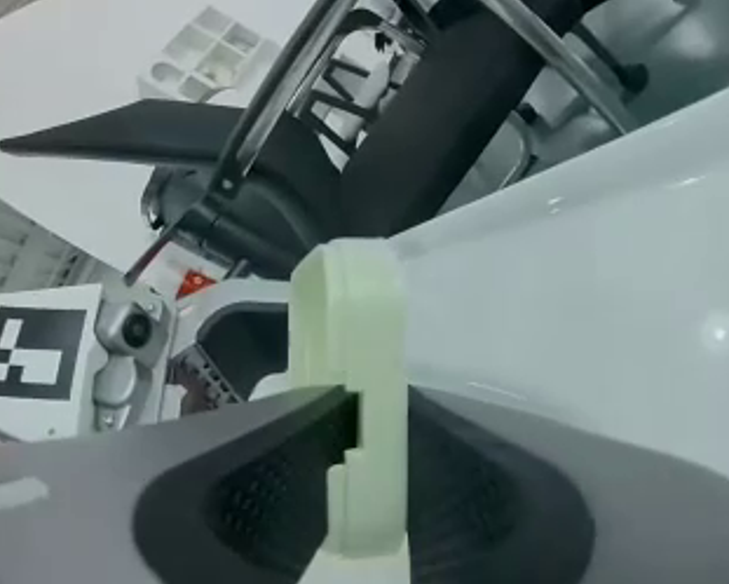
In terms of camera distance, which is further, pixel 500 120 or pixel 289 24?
pixel 289 24

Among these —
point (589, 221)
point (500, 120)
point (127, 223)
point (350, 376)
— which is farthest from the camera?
point (127, 223)

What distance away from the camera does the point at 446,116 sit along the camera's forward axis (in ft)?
1.365

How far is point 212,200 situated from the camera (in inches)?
11.01

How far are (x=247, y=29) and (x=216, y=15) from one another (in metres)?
0.310

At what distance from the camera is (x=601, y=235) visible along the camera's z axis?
0.133 meters

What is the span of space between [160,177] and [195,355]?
4.459 feet

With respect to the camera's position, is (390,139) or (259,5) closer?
(390,139)

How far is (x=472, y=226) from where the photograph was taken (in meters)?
0.214

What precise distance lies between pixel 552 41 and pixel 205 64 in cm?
292.2

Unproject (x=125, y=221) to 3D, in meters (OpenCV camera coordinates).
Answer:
(-1.235, -0.311, 1.600)

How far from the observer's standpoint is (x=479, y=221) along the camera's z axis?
0.208 m

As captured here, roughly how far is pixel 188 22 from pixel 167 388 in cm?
337.3

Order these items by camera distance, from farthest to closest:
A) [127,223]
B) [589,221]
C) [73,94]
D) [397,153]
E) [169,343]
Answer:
[73,94]
[127,223]
[397,153]
[169,343]
[589,221]

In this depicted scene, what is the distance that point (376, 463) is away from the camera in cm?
9.9

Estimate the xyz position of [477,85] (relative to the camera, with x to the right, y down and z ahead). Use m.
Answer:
(0.140, -0.249, 0.370)

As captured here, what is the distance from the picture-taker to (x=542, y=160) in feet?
2.770

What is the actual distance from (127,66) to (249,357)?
10.069ft

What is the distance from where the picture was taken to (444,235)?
24.0cm

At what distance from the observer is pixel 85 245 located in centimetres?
150.0

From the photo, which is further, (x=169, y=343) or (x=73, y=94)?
(x=73, y=94)

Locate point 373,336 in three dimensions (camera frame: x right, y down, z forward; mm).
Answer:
(2, 12, 97)

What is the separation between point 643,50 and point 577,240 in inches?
36.25
